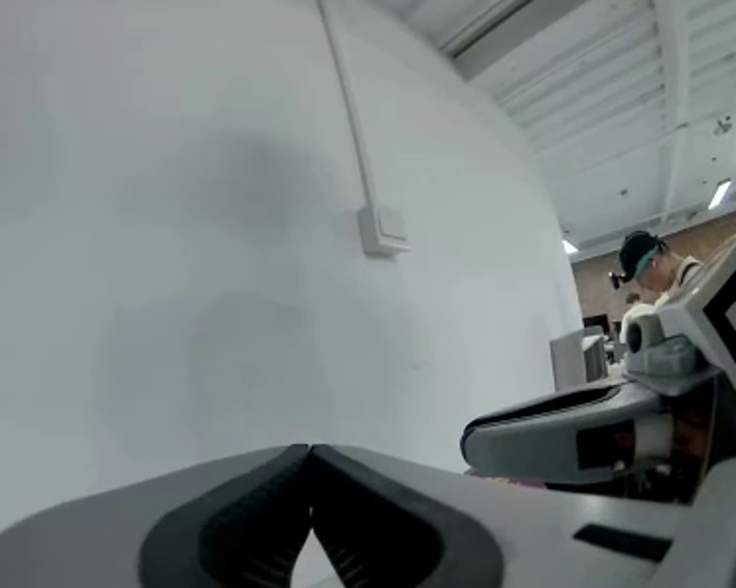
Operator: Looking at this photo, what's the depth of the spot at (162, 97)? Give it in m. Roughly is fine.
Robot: I'd estimate 0.34 m.
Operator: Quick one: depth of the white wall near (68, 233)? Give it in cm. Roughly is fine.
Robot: Maybe 23 cm.
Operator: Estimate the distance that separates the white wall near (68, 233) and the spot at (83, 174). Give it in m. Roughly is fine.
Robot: About 0.08 m apart.
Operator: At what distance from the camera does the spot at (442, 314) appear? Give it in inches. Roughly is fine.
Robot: The depth is 27 in.
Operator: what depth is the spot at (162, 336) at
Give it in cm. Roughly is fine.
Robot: Maybe 29 cm.
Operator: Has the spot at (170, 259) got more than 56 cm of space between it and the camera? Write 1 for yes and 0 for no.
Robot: 0
